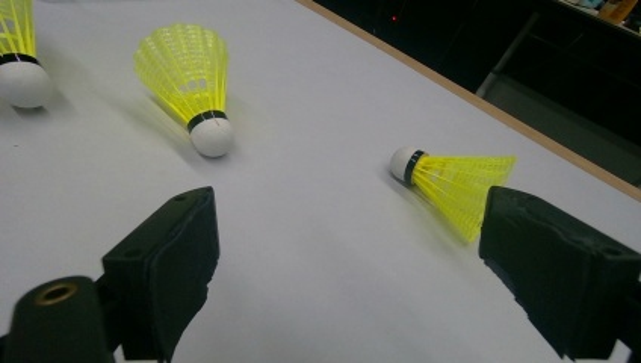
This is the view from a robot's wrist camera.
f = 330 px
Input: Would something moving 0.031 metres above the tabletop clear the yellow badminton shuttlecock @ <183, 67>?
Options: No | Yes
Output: No
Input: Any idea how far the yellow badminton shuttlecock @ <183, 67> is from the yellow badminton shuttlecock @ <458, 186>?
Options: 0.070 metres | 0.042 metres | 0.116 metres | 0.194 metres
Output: 0.194 metres
